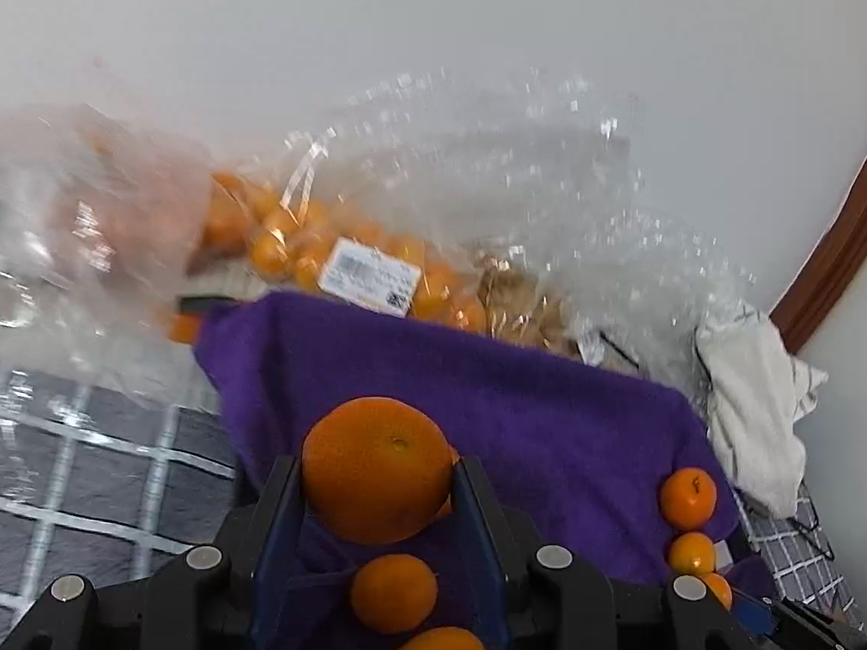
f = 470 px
How much distance lies between the purple towel located at (576, 445) and the orange located at (374, 459), point to point (m)?

Around 0.217 metres, point to point.

The orange located at (374, 459): how wide (m)?

Looks like 0.039 metres.

the orange located at (374, 459) or the purple towel nearer to camera

The nearer one is the orange.

